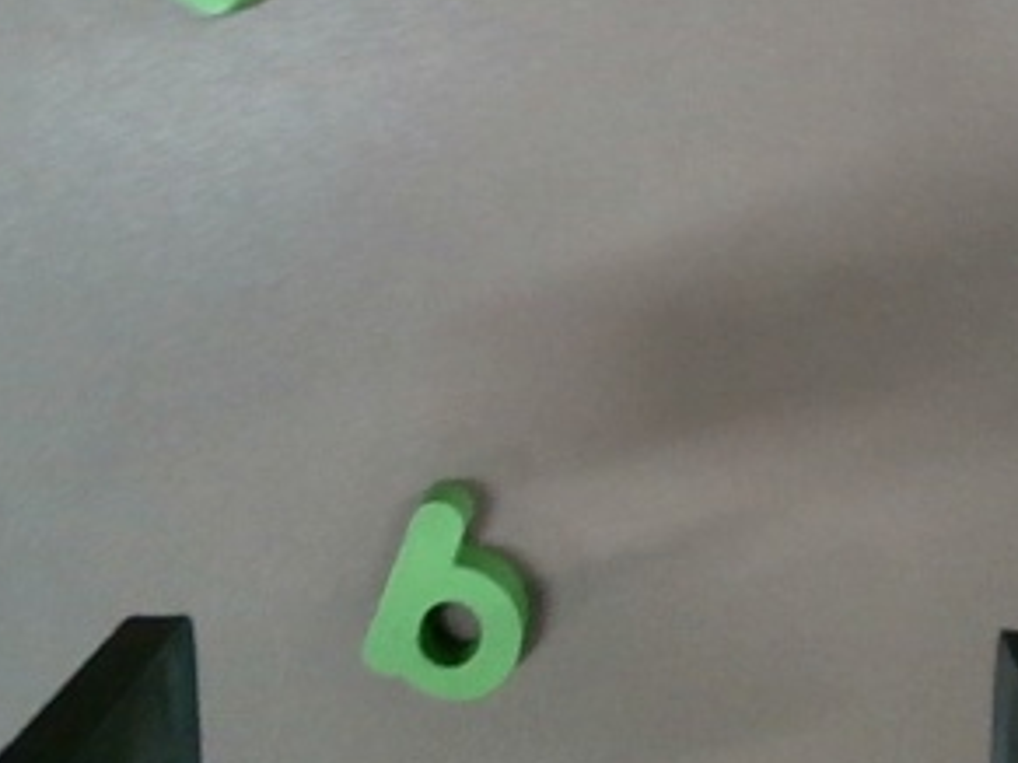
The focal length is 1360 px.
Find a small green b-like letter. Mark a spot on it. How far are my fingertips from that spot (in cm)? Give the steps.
Where the fingertips would meet: pixel (597, 695), depth ≈ 16.4 cm
Small green b-like letter: pixel (442, 572), depth ≈ 21.8 cm
Ahead = object depth - fingertip depth = 21.8 - 16.4 = 5.4 cm
Right of the fingertips ≈ -2.8 cm
Down from the fingertips ≈ 0.0 cm
Distance = sqrt(ahead^2 + right^2 + down^2) = sqrt(5.4^2 + (-2.8)^2 + 0.0^2) = 6.1 cm
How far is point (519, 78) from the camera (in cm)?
21.1
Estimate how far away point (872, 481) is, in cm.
21.9
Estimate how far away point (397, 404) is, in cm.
22.2
